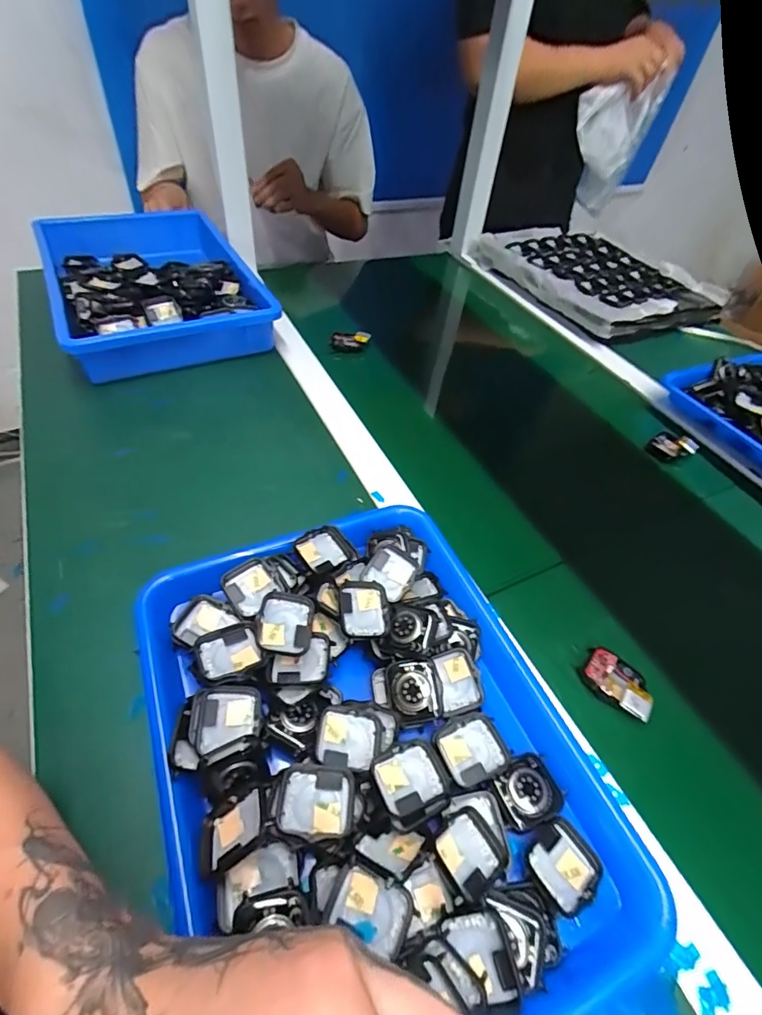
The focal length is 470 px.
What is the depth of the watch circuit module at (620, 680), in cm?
36.2
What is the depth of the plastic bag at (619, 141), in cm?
94.2
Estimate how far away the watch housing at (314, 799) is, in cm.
27.3
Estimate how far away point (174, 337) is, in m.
0.634
